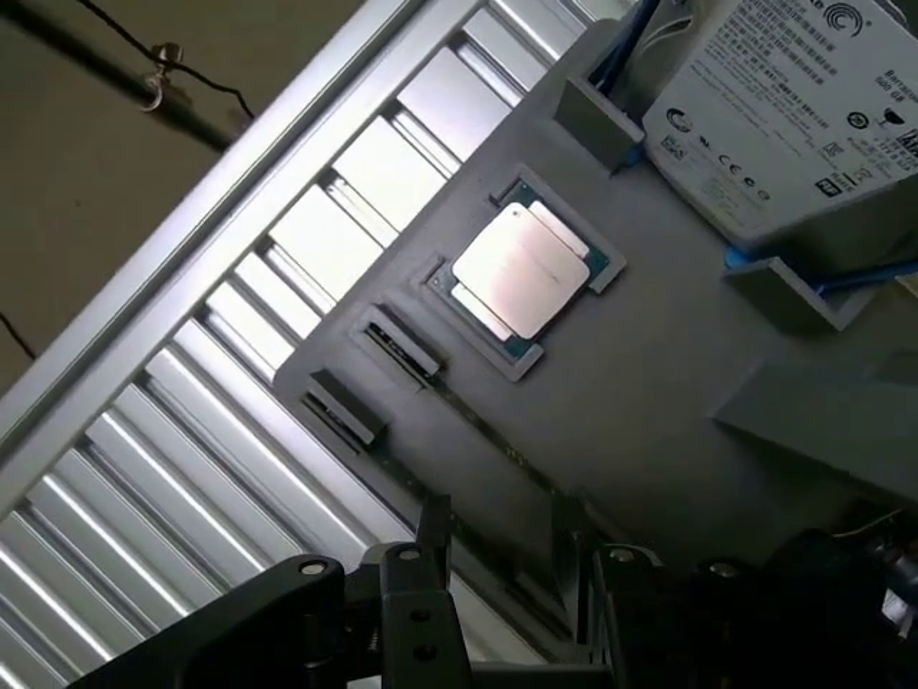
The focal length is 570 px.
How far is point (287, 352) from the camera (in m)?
0.245
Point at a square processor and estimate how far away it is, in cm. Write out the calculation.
Location: (518, 266)
Edge pixels: (482, 231), (563, 305)
Apparent size = √((563 − 482)² + (305 − 231)²) = 110 px
Real size ≈ 4.2 cm
Depth = focal length × real size / apparent size = 570 × 4.2 / 110 = 21.8 cm
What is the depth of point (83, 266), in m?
1.165
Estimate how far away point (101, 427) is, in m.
0.251
